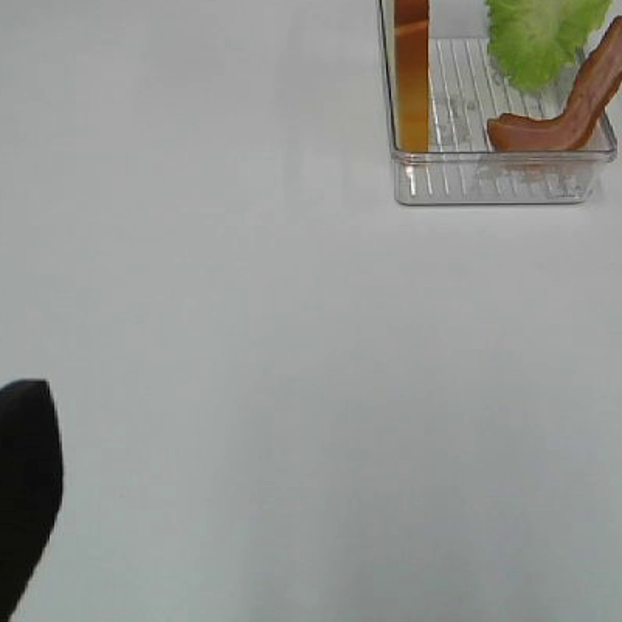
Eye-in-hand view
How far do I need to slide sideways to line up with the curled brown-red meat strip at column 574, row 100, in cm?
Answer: 15.5 centimeters right, approximately.
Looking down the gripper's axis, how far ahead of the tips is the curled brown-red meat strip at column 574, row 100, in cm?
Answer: 39.5 centimeters more.
